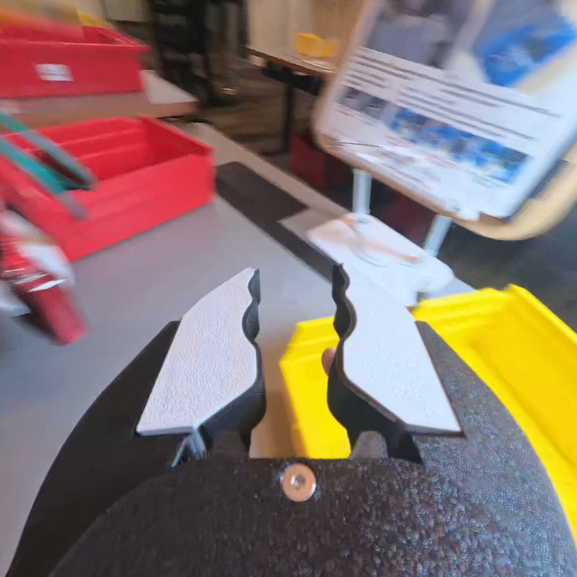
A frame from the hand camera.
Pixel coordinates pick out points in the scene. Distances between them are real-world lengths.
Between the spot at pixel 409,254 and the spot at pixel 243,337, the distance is 19.0 in.
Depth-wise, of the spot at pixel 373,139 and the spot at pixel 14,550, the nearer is the spot at pixel 14,550.
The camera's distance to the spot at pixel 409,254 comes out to 19.6 in.
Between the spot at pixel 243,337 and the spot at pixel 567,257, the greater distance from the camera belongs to the spot at pixel 567,257.
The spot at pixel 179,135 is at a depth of 20.1 in.
